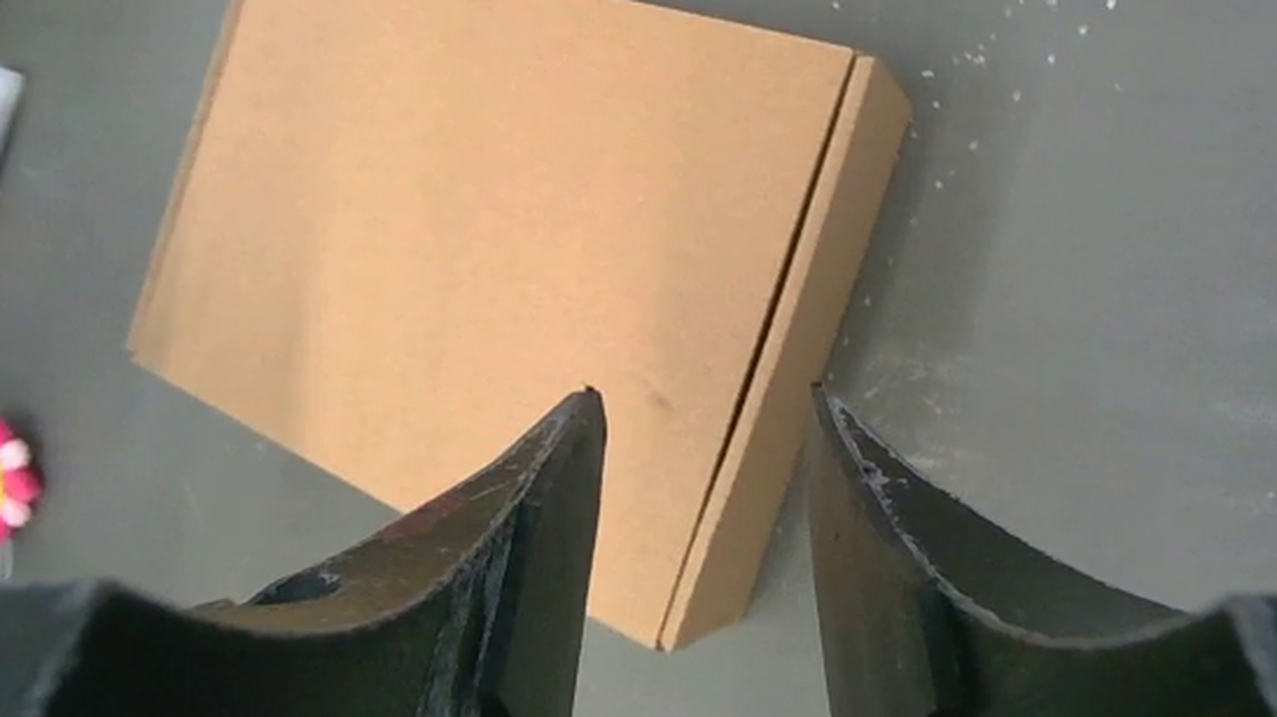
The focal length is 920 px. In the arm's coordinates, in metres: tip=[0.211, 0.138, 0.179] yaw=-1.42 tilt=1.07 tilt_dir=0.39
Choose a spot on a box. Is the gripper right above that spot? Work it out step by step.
Box: at (475, 192)
Where the gripper would land: (914, 416)
Offset right in the image ≈ -0.130 m
Offset up in the image ≈ 0.072 m
Image right, in the arm's axes = (cos(yaw), sin(yaw)) = (cos(-1.42), sin(-1.42)) = (0.150, -0.989)
Image up, in the arm's axes = (-sin(yaw), cos(yaw)) = (0.989, 0.150)
Move = offset right × image right + offset up × image up = -0.130 × (0.150, -0.989) + 0.072 × (0.989, 0.150) = (0.052, 0.139) m
Target = tip + move = (0.211, 0.138) + (0.052, 0.139) = (0.263, 0.277) m
Length of the move = √(0.052² + 0.139²) = 0.148 m
Lined up (within 0.02 m)? 0.148 ≥ 0.02, so no
